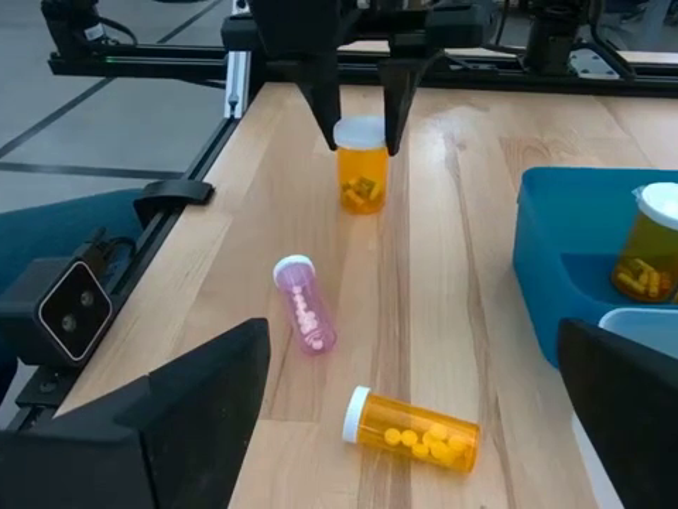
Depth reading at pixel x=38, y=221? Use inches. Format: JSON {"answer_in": 18.7}
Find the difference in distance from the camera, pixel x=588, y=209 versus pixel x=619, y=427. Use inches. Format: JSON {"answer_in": 8.9}
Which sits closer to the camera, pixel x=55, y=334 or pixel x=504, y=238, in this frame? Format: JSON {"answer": "pixel x=55, y=334"}
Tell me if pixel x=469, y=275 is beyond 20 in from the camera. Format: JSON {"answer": false}
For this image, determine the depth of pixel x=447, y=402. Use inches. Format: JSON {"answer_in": 9.5}
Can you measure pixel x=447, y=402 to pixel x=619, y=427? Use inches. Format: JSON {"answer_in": 6.6}
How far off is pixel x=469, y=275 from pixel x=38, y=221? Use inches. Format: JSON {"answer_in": 16.8}
